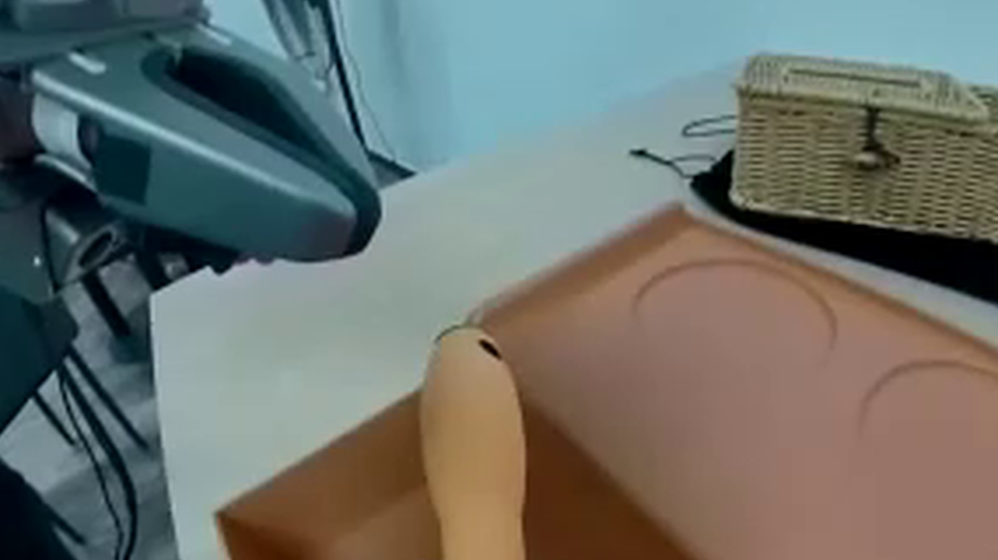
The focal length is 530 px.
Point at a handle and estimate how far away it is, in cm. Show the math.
Pixel: (470, 400)
Edge pixels: (429, 479), (523, 466)
Span in the image = √((523 − 429)² + (479 − 466)²) = 95 px
Actual span ≈ 2.3 cm
Depth = focal length × actual span / span in the image = 530 × 2.3 / 95 = 12.8 cm
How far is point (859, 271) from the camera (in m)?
0.312
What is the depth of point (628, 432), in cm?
17.2
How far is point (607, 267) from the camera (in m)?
0.240
